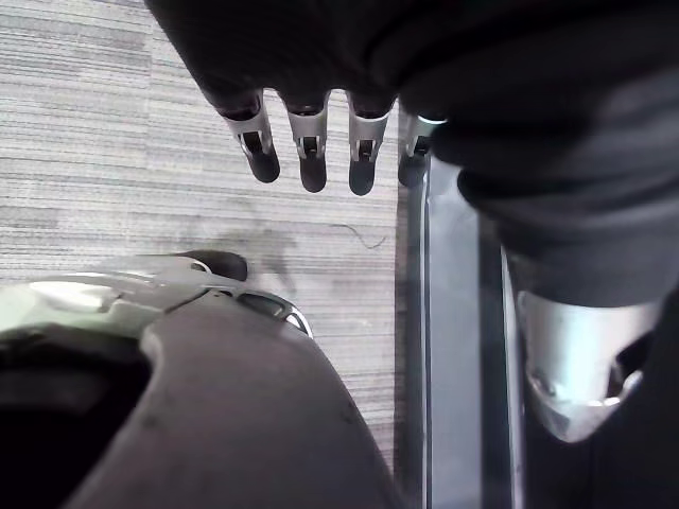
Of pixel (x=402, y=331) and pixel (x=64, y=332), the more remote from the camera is pixel (x=402, y=331).
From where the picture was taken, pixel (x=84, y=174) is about 20.7 inches away.
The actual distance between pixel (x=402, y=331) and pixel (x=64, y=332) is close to 23.1 inches.
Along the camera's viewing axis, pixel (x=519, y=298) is 3.3 inches out.
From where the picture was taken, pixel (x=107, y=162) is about 21.0 inches away.
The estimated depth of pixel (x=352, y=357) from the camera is 24.4 inches.
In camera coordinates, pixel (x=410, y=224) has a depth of 24.3 inches.
